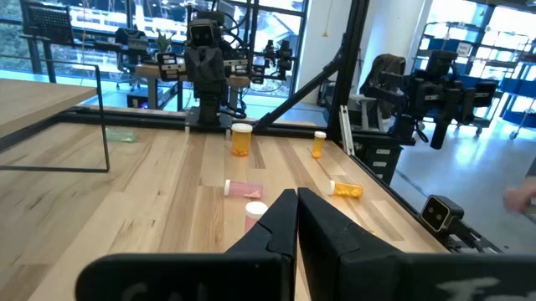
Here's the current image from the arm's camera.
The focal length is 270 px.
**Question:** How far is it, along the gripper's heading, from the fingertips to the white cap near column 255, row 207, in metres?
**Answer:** 0.184 metres.

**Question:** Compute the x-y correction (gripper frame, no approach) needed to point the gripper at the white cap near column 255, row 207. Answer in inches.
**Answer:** 1.1 inches to the left, 4.6 inches down.

